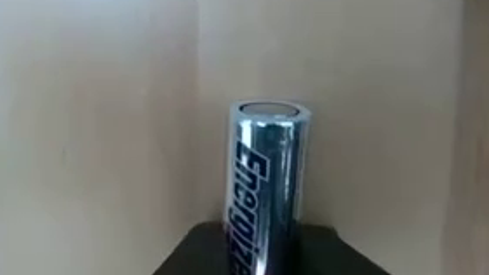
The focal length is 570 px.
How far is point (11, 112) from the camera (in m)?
0.089
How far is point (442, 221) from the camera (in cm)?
8.8
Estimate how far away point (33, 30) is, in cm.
8.4
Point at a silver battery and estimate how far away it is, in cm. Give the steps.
Position in the image: (261, 234)
Edge pixels: (227, 236), (295, 239)
Span in the image = sqrt((295 - 227)^2 + (239 - 236)^2) = 68 px
Actual span: about 1.1 cm
Depth = focal length * actual span / span in the image = 570 * 1.1 / 68 = 9.2 cm
